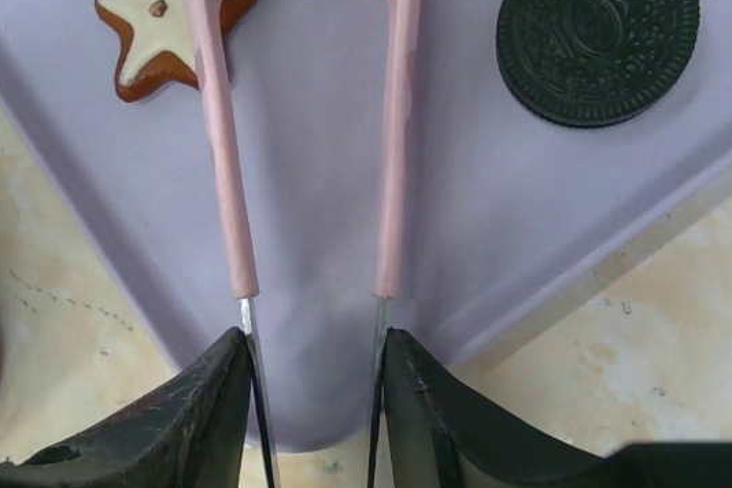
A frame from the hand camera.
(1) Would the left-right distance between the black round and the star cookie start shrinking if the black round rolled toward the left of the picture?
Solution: yes
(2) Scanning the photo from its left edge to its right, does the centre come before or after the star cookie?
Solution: after
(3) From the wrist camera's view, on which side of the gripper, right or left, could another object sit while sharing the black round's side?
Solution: right
